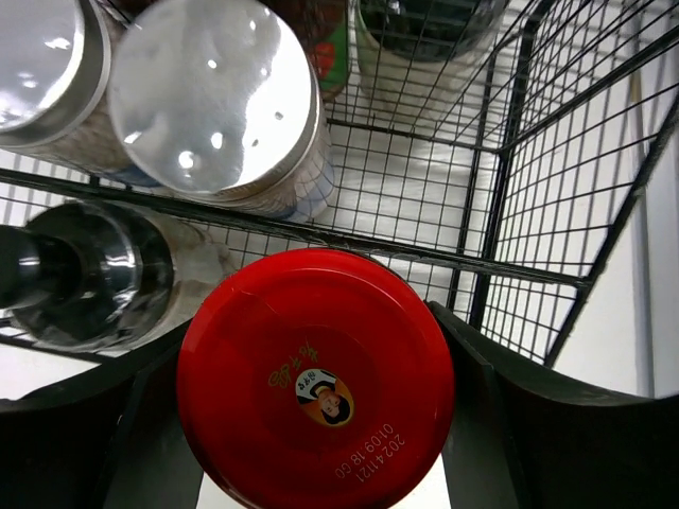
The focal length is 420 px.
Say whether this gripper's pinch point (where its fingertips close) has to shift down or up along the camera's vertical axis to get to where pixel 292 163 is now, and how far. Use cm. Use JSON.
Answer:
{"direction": "up", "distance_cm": 4.7}

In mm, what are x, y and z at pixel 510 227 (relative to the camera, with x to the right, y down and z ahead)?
(109, -19, 270)

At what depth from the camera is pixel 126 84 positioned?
0.381ft

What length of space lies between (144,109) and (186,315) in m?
0.11

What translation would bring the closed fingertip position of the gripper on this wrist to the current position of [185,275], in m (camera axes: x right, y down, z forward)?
(-0.066, -0.011, 0.042)

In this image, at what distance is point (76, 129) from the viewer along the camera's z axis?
12.7 cm

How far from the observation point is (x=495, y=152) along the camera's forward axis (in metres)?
0.28

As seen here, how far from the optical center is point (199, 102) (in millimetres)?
116

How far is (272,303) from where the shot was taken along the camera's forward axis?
0.309 feet

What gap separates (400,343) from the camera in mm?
93

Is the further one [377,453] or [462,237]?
[462,237]

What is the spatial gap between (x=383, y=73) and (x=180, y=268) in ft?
0.43

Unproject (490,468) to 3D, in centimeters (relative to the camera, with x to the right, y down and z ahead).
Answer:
(2.9, 4.1, 8.1)

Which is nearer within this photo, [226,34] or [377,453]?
[377,453]

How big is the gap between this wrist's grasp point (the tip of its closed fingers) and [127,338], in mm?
83

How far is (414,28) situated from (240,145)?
86 millimetres

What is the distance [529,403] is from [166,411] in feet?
0.25

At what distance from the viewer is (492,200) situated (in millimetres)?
270

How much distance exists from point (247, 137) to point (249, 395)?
0.07 metres

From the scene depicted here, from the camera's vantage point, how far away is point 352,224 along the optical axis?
289 millimetres

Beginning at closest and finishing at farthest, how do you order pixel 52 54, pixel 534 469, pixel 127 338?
pixel 534 469, pixel 52 54, pixel 127 338

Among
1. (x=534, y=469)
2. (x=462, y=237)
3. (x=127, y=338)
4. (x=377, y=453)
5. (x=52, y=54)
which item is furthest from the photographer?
(x=462, y=237)

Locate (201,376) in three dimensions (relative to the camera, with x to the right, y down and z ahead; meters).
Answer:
(-0.032, 0.027, 0.095)

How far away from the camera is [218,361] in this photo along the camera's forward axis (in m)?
0.10

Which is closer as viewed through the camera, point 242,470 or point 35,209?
point 242,470

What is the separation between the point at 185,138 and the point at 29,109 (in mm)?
45

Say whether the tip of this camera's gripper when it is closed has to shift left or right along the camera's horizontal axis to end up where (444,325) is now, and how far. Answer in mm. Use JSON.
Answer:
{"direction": "right", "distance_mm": 34}
